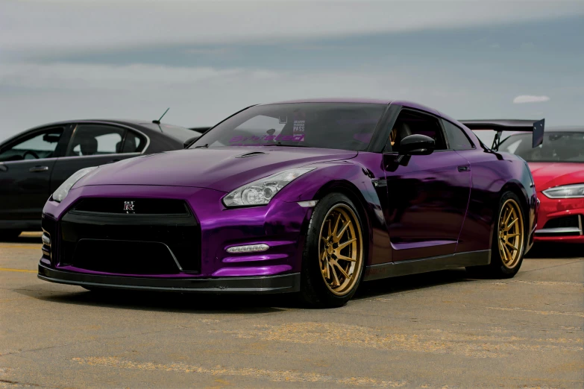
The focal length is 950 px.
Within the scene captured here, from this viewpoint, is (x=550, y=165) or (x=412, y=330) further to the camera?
(x=550, y=165)

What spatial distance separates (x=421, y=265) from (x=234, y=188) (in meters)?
2.01

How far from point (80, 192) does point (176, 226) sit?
0.87 meters

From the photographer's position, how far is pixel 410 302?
21.7 feet

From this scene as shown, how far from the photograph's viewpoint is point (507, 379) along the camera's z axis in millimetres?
4184

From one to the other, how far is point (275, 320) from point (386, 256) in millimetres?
1379

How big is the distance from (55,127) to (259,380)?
8.64 meters

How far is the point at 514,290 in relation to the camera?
763 cm

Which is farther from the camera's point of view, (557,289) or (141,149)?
(141,149)

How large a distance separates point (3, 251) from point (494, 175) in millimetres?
5636

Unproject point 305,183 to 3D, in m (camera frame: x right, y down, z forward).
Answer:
(0.09, -0.07, 6.01)

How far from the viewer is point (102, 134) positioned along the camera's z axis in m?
11.8

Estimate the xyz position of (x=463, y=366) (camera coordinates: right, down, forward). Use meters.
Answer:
(0.81, 0.81, 4.46)

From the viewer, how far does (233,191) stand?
5.88 meters

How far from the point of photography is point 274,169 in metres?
6.11

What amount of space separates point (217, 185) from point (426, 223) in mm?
2014

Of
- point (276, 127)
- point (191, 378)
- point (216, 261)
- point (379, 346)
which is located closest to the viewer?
point (191, 378)

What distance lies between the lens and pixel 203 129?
1274 cm

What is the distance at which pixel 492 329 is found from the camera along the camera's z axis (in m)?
5.54

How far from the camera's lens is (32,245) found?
458 inches

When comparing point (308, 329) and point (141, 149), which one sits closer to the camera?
point (308, 329)

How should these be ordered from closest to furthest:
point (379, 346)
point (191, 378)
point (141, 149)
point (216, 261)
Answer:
1. point (191, 378)
2. point (379, 346)
3. point (216, 261)
4. point (141, 149)

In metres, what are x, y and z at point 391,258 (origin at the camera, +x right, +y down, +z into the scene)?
(0.72, 0.47, 6.84)
